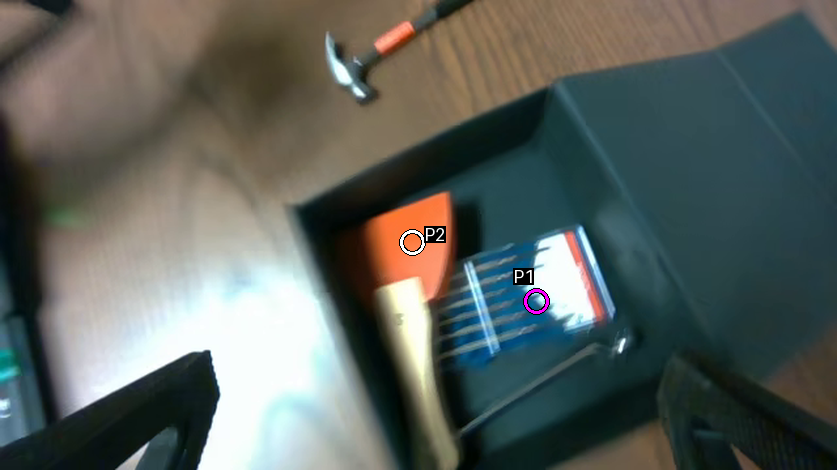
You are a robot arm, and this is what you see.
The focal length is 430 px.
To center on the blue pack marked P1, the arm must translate right.
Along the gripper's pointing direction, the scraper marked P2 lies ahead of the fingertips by 0.192 m.
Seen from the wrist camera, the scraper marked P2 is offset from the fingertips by 0.003 m to the left.
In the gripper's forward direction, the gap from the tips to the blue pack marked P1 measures 0.182 m.
